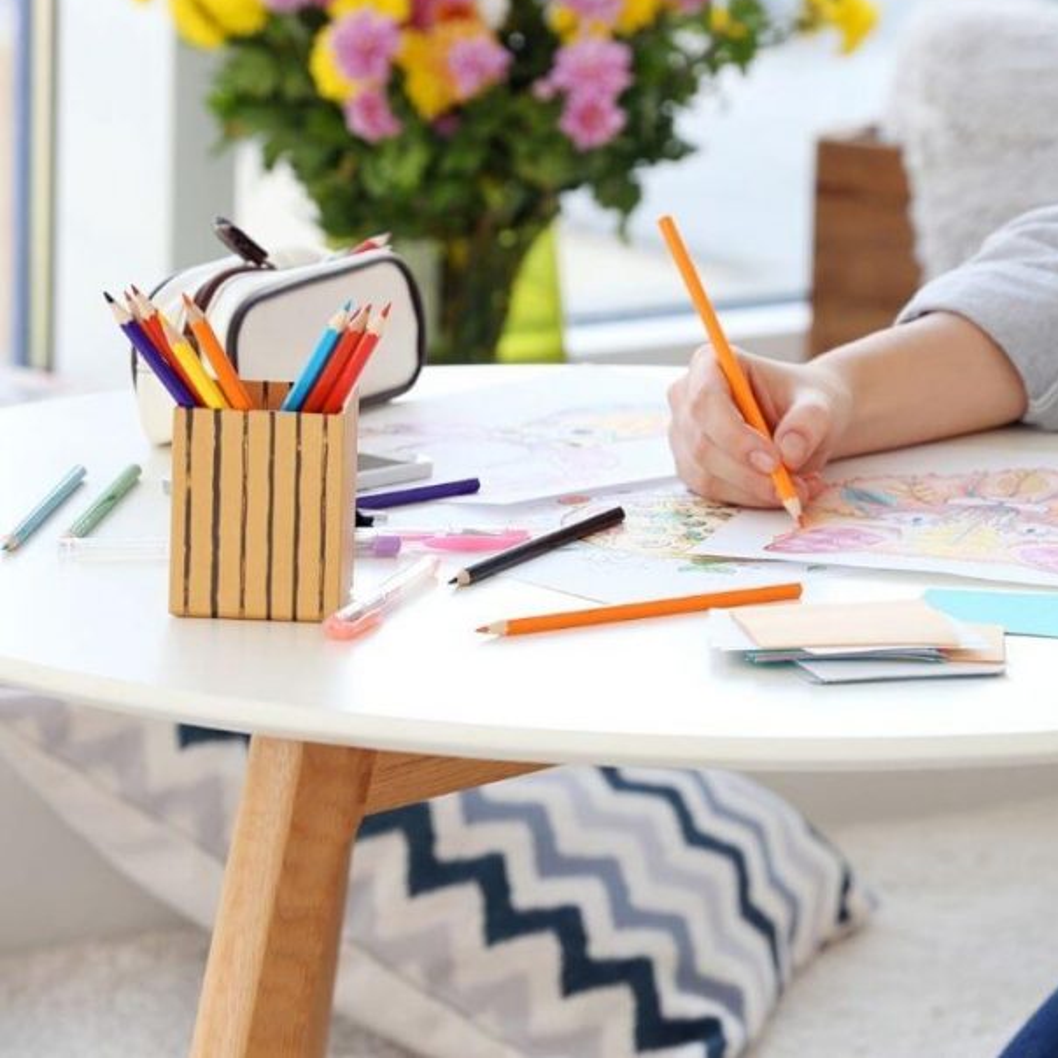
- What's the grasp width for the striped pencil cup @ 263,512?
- 0.08m
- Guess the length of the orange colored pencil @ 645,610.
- 0.15m
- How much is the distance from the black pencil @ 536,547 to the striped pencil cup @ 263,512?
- 0.17m
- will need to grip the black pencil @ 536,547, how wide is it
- 0.01m
